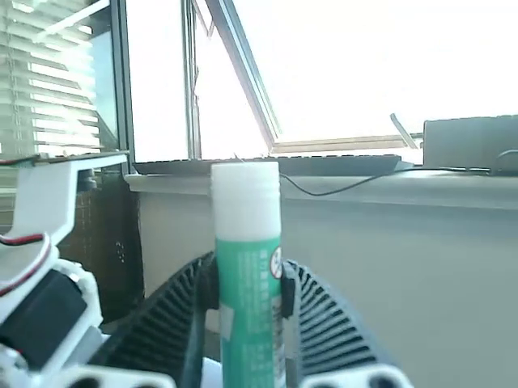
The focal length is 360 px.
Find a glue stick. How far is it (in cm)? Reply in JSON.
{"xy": [248, 266], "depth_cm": 11.4}
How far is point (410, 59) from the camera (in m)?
0.584
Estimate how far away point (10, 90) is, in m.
0.615
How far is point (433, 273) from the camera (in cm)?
41.4
